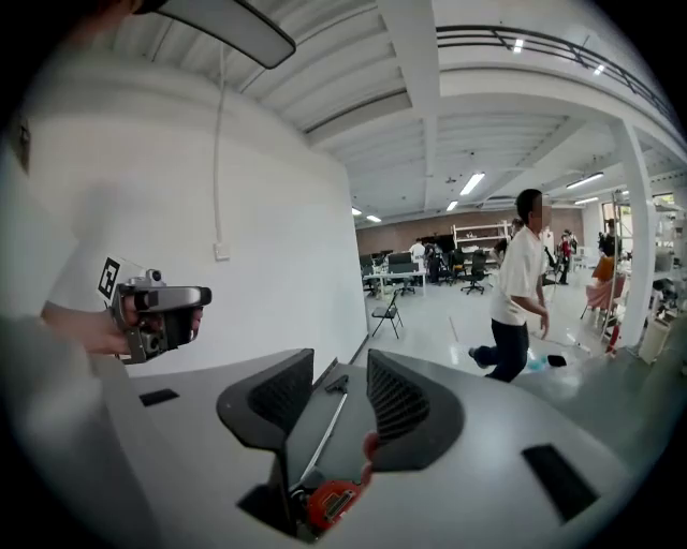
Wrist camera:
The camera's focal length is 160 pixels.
Operator: The point at x=396, y=179 and the point at x=303, y=193: which one is nearer to the camera?
Robot: point at x=303, y=193
Operator: Estimate the camera's range to the point at x=317, y=366. (in meters) Digits only.
Robot: 1.44
Operator: what depth is the point at x=479, y=300 at
(in meters) Digits only.
Robot: 3.35
Operator: How far away from the viewer does the point at x=369, y=187 sit? (in meters) Digits only.
Robot: 3.34
Operator: What's the depth to the point at x=326, y=233? (in meters) Digits only.
Robot: 1.77
Operator: depth from camera for the point at x=481, y=290
(in meters) Digits only.
Robot: 3.83
